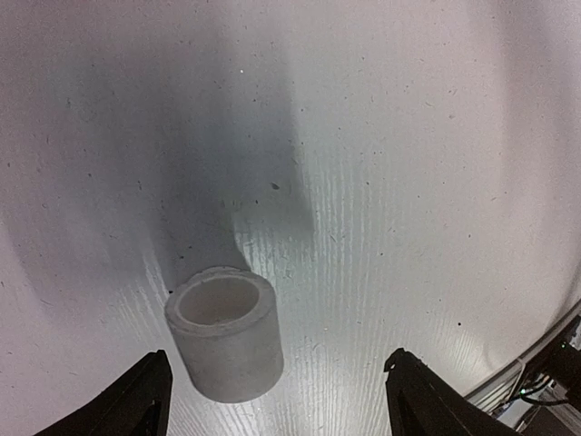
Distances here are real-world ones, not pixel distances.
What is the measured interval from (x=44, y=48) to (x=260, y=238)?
119mm

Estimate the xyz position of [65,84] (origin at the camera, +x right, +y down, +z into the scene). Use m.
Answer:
(-0.080, -0.047, 0.088)

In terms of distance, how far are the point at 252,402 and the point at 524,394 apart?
470 millimetres

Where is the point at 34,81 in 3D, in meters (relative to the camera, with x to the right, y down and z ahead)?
(-0.093, -0.049, 0.083)

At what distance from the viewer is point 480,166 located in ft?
0.536

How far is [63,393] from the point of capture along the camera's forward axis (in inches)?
4.94

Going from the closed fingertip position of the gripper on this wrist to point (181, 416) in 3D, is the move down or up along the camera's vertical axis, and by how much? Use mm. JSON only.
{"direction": "down", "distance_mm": 73}

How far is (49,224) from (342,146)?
0.129m

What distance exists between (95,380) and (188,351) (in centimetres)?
9.2

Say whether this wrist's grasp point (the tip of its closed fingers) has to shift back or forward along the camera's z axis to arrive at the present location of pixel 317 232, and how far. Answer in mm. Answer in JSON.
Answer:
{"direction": "forward", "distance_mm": 47}

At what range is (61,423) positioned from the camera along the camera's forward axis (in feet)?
0.151

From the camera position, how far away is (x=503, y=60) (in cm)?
14.5

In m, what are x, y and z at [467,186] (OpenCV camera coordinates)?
(0.112, -0.016, 0.164)

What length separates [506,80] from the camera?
151 millimetres

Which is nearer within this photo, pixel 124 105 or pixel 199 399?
pixel 124 105

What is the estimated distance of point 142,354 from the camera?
133 mm

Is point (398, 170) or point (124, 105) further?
point (398, 170)

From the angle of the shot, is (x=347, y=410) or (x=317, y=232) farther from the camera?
(x=347, y=410)

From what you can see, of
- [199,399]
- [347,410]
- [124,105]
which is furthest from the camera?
[347,410]

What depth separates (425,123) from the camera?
14.1 centimetres

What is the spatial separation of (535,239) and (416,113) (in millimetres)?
201

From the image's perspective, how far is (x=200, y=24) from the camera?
0.097 m

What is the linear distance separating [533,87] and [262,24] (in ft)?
0.659

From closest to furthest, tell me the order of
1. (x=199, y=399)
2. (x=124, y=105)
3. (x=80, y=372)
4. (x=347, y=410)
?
1. (x=124, y=105)
2. (x=80, y=372)
3. (x=199, y=399)
4. (x=347, y=410)

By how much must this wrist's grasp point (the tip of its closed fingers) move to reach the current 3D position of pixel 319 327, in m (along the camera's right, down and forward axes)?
(0.019, 0.011, 0.066)

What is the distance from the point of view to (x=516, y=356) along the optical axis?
1.032 ft

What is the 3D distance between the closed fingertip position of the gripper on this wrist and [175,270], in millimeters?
62
